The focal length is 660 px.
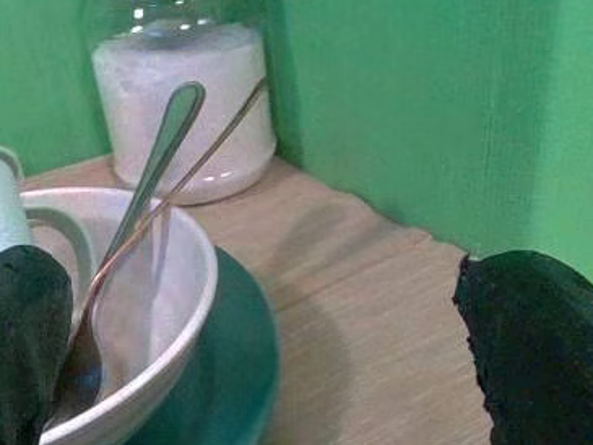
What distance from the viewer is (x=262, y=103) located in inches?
15.47

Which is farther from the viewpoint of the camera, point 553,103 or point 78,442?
point 553,103

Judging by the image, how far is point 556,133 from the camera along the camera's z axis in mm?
254

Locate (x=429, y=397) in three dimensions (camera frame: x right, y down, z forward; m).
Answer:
(0.047, 0.062, 0.241)

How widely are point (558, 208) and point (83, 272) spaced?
0.614 ft

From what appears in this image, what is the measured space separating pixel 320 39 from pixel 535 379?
299 millimetres

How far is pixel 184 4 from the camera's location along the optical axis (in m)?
0.35

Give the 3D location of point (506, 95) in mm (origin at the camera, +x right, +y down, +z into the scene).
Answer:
(81, -50, 267)

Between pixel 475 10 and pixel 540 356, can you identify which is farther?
pixel 475 10

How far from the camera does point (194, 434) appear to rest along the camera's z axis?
0.696 ft

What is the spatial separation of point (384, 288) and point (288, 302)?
43 mm

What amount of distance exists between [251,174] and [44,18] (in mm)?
172

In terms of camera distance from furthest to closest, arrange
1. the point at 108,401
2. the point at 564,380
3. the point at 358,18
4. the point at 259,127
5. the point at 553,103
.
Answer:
the point at 259,127 → the point at 358,18 → the point at 553,103 → the point at 108,401 → the point at 564,380

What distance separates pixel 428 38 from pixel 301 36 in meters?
0.10

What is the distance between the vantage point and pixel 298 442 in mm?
228

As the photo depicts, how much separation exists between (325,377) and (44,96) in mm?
291

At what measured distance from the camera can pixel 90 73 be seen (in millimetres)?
437

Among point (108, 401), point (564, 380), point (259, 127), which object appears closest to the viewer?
point (564, 380)

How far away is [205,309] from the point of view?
7.87 inches

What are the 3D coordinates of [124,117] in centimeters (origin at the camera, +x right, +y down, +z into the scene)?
(-10.2, -6.2, 38.2)

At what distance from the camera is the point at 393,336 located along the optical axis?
0.885 feet

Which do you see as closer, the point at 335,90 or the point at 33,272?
the point at 33,272

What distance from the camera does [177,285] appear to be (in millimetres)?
240
